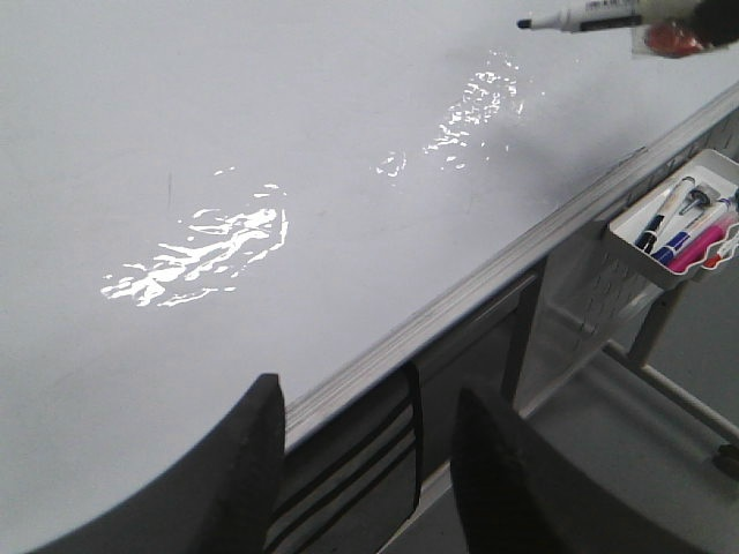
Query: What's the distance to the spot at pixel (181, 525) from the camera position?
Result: Close to 0.065 m.
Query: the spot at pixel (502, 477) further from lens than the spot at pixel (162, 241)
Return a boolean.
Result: False
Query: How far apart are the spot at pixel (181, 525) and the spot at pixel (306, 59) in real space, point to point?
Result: About 0.274 m.
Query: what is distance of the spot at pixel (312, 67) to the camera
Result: 0.305 m, roughly.
